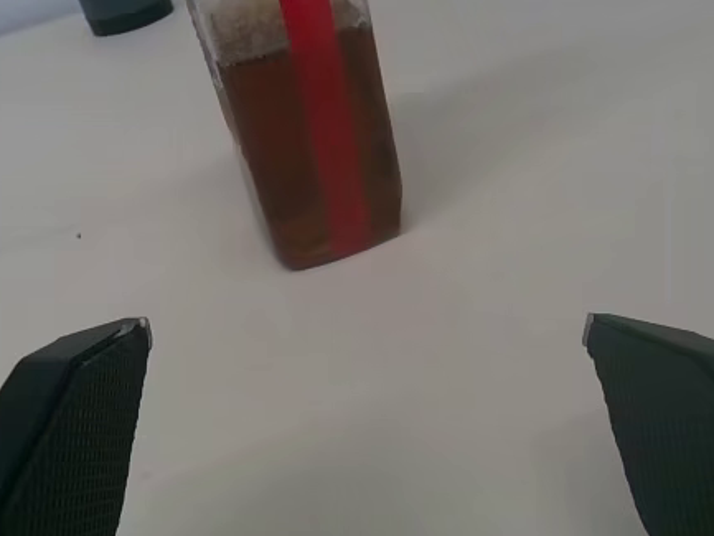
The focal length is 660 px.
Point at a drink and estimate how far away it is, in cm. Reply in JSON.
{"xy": [300, 145], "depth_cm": 17.2}
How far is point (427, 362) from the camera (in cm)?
15.3
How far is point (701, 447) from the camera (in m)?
0.074
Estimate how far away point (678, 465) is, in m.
0.078
